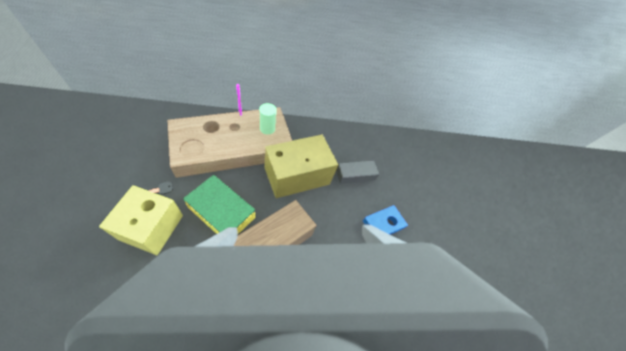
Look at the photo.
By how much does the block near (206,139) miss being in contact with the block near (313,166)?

7 mm

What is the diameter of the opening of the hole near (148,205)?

19 mm

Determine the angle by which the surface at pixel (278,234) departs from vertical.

90°

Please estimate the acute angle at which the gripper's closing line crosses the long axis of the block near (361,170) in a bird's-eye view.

9°

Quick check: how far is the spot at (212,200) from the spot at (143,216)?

95 mm

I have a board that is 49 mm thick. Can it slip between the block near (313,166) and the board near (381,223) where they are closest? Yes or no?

Yes

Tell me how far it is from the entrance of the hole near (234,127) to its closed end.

11 mm

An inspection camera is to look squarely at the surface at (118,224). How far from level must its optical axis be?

90°

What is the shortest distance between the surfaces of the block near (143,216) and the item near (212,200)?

15 mm

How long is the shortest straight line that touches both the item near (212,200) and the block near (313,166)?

49 mm

